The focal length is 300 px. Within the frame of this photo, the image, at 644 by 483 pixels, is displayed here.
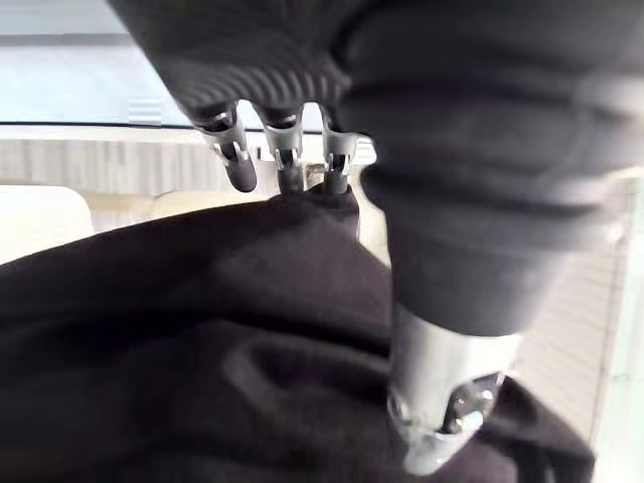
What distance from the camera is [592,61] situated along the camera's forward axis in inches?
1.46

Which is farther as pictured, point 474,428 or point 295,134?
point 295,134

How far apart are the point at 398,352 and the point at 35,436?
0.348 ft

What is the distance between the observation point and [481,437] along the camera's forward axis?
102mm

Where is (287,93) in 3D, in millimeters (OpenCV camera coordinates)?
(-9, -36, 68)

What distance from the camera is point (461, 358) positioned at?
67 mm

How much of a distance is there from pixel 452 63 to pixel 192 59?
2.13 inches

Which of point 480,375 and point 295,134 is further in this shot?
point 295,134

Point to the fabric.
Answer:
(151, 352)

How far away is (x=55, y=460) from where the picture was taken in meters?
0.083

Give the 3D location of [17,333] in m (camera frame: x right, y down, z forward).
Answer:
(-0.105, 0.027, 0.101)

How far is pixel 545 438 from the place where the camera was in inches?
3.91

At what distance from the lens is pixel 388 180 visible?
0.187 feet

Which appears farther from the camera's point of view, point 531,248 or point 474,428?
point 474,428

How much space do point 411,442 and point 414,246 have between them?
2.31 inches

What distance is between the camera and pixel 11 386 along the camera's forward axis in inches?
3.63

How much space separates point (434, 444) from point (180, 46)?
0.111 metres

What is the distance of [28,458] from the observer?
0.083 metres
